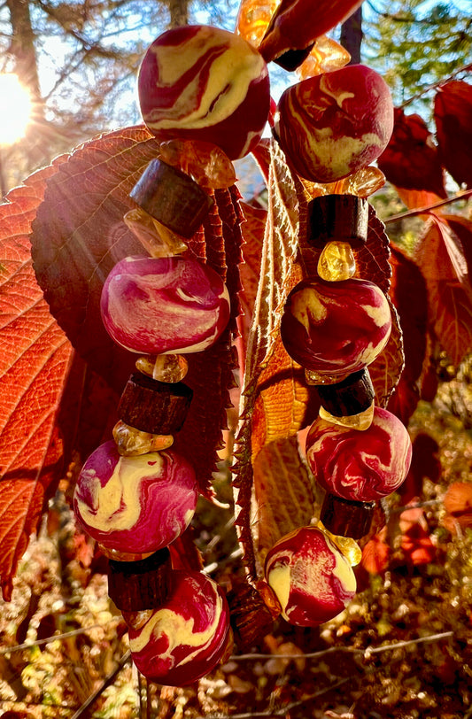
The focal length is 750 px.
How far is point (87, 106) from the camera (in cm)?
39.1
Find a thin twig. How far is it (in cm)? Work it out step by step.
Position in the image: (346, 649)
Edge pixels: (231, 658), (452, 635)
Apparent size = sqrt((452 - 231)^2 + (658 - 635)^2) = 222 px
Physical size: about 11.3 cm
Distance from the camera = focal length * physical size / apparent size = 750 * 11.3 / 222 = 38.2 cm
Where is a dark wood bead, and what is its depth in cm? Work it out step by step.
Position in the image: (172, 197)
Edge pixels: (142, 174), (202, 221)
Apparent size = sqrt((202 - 142)^2 + (221 - 174)^2) = 76 px
Physical size: about 1.2 cm
Distance from the camera = focal length * physical size / apparent size = 750 * 1.2 / 76 = 11.8 cm
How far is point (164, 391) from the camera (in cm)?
12.5
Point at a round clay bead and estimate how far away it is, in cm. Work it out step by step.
Position in the image: (205, 88)
Edge pixels: (145, 55), (264, 122)
Apparent size = sqrt((264 - 145)^2 + (122 - 55)^2) = 137 px
Physical size: about 2.0 cm
Distance from the camera = focal length * physical size / apparent size = 750 * 2.0 / 137 = 10.9 cm
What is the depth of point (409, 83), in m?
0.321
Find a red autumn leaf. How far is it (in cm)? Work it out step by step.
Position in the image: (101, 243)
Edge pixels: (74, 153), (210, 490)
Apparent size = sqrt((210 - 74)^2 + (490 - 153)^2) = 363 px
Physical size: about 6.7 cm
Distance from the camera = focal length * physical size / apparent size = 750 * 6.7 / 363 = 13.8 cm
